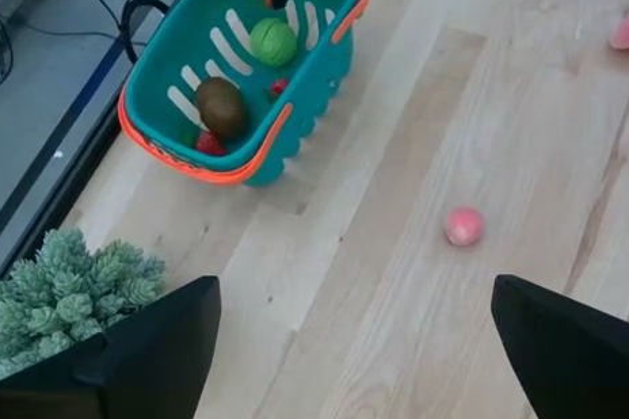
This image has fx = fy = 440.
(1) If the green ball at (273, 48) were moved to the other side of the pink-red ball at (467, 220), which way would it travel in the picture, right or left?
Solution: right
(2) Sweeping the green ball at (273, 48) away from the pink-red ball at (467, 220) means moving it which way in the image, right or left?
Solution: left
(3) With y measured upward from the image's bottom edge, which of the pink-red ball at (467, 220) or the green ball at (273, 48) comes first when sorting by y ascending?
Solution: the pink-red ball
